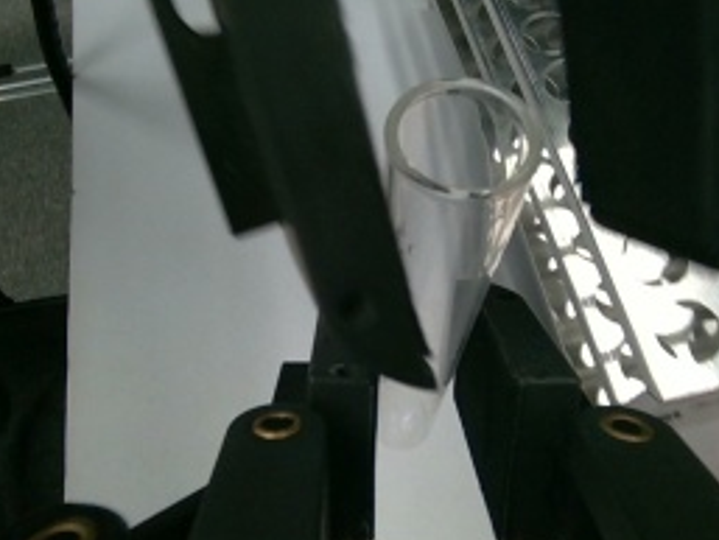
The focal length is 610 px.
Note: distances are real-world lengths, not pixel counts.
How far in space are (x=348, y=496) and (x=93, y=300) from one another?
0.224 metres

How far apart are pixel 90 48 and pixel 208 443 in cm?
23.0

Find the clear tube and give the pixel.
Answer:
[446,228]

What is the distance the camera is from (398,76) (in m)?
0.311

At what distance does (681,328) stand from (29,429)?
1.133 ft

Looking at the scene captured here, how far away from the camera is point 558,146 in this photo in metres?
0.199

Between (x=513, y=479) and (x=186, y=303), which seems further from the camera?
(x=186, y=303)

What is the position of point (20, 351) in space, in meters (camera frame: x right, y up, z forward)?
(-0.228, -0.055, 0.405)

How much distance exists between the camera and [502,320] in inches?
3.49

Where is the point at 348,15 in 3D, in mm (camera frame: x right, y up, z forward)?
(-6, 138, 331)

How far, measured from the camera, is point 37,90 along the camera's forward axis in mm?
1203

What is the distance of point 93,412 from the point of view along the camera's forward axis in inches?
9.75

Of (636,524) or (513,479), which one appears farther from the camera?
(513,479)

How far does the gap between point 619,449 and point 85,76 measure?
0.336 meters

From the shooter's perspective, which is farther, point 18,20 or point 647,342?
point 18,20

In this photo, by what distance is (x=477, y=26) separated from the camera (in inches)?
10.13

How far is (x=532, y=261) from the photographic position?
253mm

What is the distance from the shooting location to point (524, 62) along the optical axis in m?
0.214
